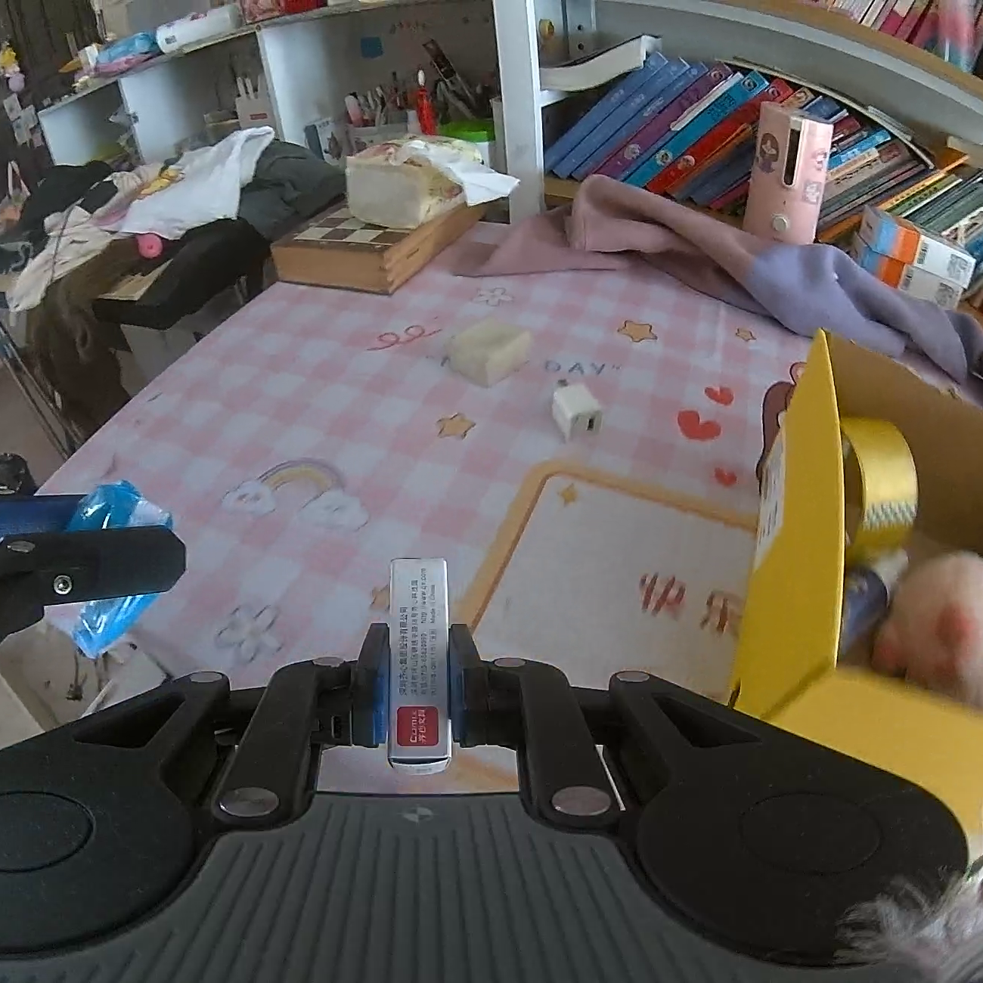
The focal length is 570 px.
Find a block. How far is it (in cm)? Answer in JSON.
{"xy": [490, 349], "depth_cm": 40.0}
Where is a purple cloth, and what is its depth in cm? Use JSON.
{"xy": [809, 288], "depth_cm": 40.0}
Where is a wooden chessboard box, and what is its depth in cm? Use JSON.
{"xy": [334, 250], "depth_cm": 51.7}
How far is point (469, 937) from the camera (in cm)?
3.8
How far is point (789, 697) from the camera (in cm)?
15.6
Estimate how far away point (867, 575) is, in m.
0.235
